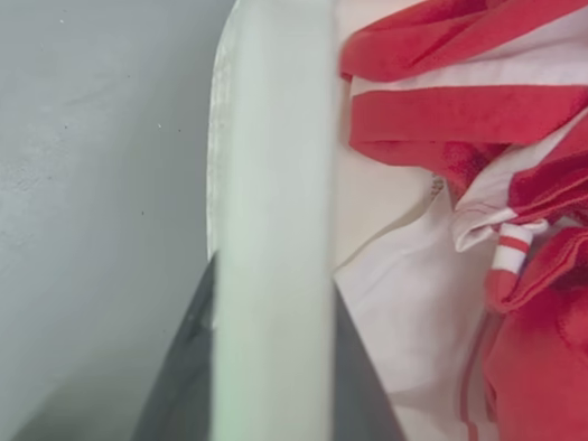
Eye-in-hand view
Query: What depth would a depth sensor at the camera report for the point at <58, 337>?
Result: I'd say 0.428m.
Query: Work out how far the point at <82, 308> is from the camera's viewpoint.
Result: 0.430m, roughly.
Query: What's the distance to the point at <426, 30> from the camera position?
Result: Around 0.219m.
Query: Going by depth from the camera, is the point at <467, 157> the nearer one relative to the point at <194, 217>?
Result: Yes
Query: At what distance from the camera does the point at <112, 312> appear?
Result: That's 0.436m.
Query: Q: distance between the point at <194, 217> and the point at <426, 30>?
Result: Estimated: 0.270m.
Query: camera to the point at <7, 427> distance pls
Result: It's roughly 0.424m from the lens.
